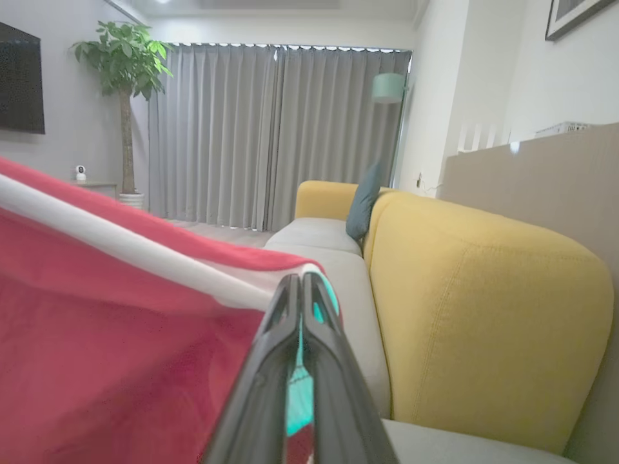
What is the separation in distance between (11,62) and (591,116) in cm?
342.0

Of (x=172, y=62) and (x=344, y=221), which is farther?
(x=172, y=62)

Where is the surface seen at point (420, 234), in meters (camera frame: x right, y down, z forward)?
(0.268, 0.007, 0.783)

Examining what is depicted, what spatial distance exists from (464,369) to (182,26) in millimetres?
4517

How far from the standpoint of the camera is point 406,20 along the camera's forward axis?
11.765ft

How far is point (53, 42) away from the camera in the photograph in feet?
8.523

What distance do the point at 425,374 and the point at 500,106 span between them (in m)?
1.671

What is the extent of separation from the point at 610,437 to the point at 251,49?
4.262 metres

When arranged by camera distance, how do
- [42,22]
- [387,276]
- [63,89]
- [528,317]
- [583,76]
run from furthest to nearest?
[63,89] → [42,22] → [583,76] → [387,276] → [528,317]

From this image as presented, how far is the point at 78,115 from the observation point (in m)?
2.936

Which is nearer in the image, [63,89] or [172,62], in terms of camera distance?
[63,89]

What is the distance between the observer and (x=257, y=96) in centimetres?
384.7

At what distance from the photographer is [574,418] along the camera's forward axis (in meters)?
0.542

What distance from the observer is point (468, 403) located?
54.9 centimetres

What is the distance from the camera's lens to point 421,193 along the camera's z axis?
7.360 ft

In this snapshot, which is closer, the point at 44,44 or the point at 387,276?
the point at 387,276

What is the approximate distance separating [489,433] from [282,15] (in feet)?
13.851

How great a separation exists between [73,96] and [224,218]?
6.392 feet

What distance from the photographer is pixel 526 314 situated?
0.514 meters

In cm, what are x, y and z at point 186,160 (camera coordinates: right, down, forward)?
(-157.2, -91.0, 404.7)

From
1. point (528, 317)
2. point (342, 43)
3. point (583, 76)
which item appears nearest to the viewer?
point (528, 317)

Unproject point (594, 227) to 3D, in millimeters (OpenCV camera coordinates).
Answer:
(567, -10, 636)

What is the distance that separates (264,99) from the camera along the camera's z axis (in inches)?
150.36
